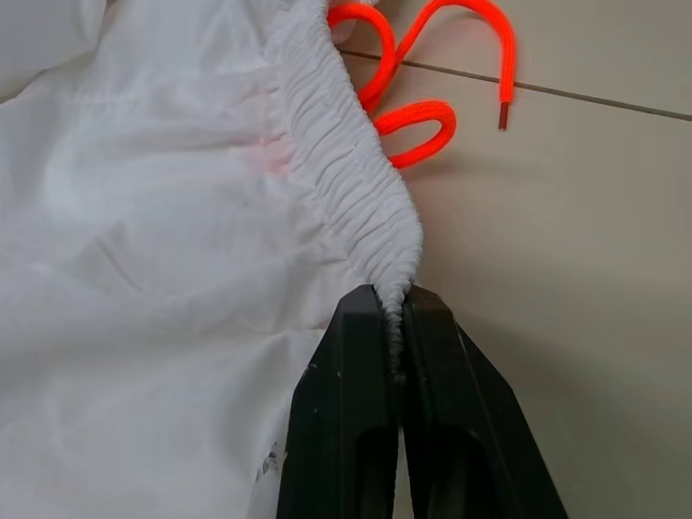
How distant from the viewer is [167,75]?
0.137 metres

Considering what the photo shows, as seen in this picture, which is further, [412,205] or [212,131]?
[212,131]

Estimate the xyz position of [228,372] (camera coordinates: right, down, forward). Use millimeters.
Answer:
(-26, 26, 99)

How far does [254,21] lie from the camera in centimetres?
13.6

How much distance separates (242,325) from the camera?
10.4cm

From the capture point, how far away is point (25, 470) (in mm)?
104

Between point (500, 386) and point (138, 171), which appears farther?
point (138, 171)

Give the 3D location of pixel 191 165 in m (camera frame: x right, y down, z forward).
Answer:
(-0.043, -0.027, 0.122)

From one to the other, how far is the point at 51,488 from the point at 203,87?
11.6 cm

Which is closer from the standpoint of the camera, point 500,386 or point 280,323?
point 500,386

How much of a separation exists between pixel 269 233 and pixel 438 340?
0.186 feet

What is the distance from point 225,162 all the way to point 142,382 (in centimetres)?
6.2

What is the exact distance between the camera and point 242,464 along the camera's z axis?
0.088 metres

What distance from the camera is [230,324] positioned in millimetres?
105

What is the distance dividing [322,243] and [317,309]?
0.052 ft

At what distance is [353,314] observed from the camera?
0.074 meters

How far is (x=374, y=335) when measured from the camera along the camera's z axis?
7.0cm

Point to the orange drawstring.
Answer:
(387, 69)
